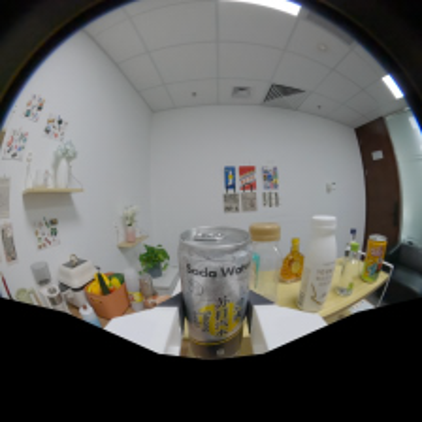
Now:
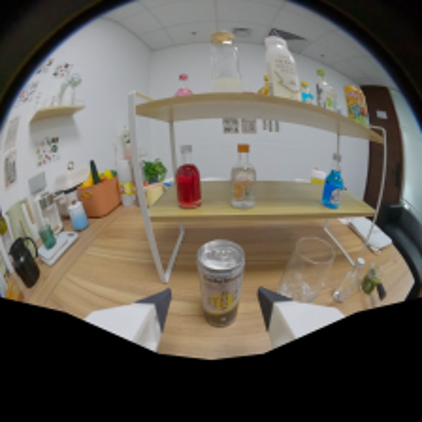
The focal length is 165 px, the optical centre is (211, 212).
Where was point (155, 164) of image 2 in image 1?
[157, 251]
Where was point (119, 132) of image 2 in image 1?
[121, 213]
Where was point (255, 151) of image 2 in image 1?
hidden
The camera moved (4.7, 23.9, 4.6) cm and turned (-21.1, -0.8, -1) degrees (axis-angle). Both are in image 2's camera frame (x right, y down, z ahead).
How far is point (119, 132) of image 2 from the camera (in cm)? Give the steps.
Match in image 1: (121, 213)
Lens distortion: too large to triangulate
Estimated depth ~ 118.6 cm
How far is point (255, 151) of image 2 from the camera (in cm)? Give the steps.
Match in image 1: hidden, so can't triangulate
Estimated depth ~ 189.0 cm
